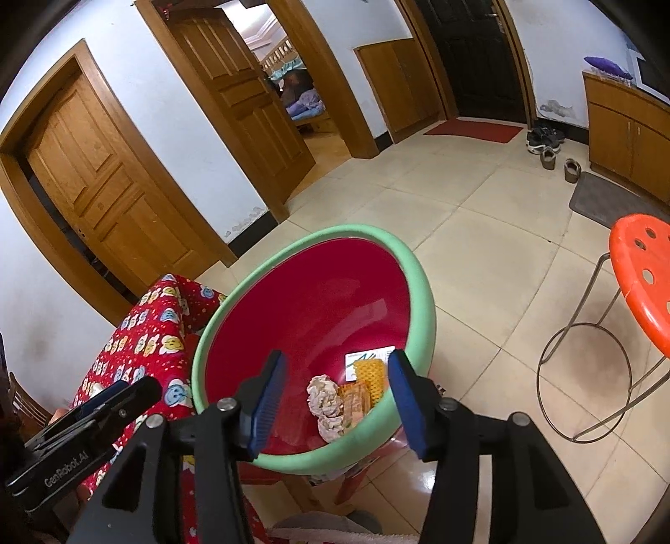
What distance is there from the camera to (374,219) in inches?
48.68

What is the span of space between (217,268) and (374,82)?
1.814 metres

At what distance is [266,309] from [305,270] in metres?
0.072

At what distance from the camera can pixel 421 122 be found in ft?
5.997

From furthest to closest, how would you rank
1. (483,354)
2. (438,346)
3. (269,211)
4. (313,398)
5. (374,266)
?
(269,211) → (438,346) → (483,354) → (313,398) → (374,266)

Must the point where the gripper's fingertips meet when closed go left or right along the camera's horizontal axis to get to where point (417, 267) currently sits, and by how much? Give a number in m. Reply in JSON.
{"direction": "right", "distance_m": 0.059}

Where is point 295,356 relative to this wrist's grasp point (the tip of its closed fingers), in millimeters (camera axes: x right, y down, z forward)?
(-62, 63, 248)

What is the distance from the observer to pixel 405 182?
1.358 m

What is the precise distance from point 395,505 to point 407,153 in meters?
1.951

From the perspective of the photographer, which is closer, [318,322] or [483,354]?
[318,322]

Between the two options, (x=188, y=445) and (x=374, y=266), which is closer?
(x=188, y=445)

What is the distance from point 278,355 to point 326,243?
0.195 meters

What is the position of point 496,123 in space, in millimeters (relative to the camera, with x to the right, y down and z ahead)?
(1344, -1400, 1482)

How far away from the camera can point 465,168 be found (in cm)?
121.5

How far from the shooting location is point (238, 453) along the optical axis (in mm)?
63

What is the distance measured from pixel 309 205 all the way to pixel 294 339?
1.440 meters

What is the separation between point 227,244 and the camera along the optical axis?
4.992ft

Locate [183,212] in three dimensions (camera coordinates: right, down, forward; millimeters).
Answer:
(-899, -465, 1277)

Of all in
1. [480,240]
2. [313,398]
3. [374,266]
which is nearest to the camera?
[374,266]

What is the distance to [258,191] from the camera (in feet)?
4.853

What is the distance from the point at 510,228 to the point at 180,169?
165.9 centimetres

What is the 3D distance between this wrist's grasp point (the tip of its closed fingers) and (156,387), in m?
0.121

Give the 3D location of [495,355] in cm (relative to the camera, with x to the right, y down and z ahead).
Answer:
(43.5, 17.6, 58.9)

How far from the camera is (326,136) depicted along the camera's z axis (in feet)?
9.511

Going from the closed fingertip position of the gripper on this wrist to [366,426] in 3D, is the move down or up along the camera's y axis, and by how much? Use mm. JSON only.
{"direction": "down", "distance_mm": 45}

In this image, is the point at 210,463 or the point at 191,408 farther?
the point at 191,408

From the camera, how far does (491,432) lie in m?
0.063
